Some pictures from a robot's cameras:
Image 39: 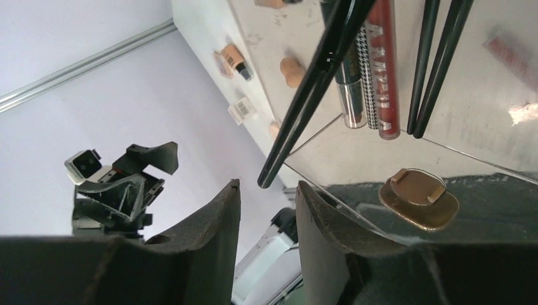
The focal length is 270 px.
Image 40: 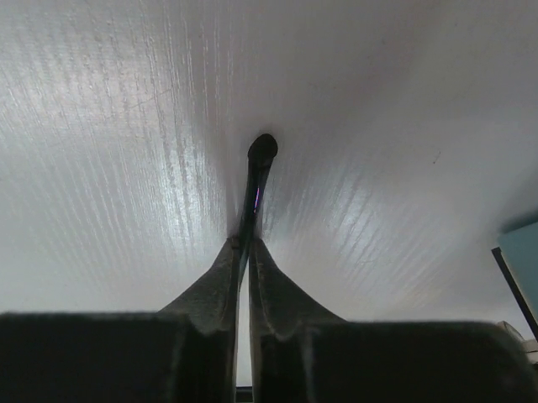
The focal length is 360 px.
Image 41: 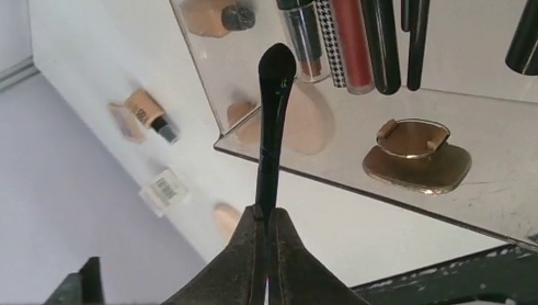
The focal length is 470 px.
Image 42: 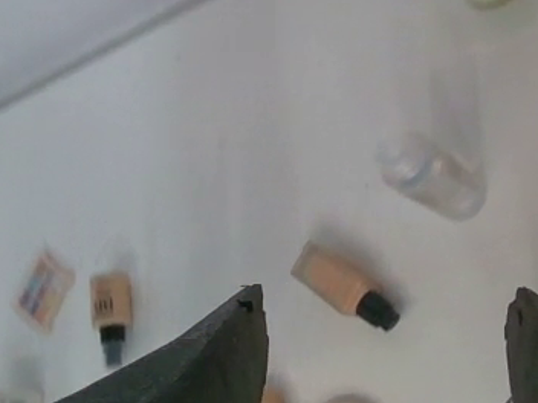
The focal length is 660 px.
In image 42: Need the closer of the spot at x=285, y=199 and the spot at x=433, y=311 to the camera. The spot at x=433, y=311
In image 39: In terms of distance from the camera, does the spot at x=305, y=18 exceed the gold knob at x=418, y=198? Yes
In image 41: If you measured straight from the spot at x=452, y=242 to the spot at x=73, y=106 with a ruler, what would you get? About 80.8 centimetres
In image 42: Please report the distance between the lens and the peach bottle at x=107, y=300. About 67.4 centimetres
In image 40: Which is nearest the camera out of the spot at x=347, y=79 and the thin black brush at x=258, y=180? The spot at x=347, y=79
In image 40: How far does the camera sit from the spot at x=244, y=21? About 7.8 centimetres
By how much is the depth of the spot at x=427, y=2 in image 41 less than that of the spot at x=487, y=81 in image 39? 8.0 centimetres
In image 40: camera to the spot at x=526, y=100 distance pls About 10.3 centimetres
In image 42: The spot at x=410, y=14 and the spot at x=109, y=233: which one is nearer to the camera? The spot at x=410, y=14
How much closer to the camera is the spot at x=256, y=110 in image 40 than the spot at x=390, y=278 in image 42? 41.7 centimetres
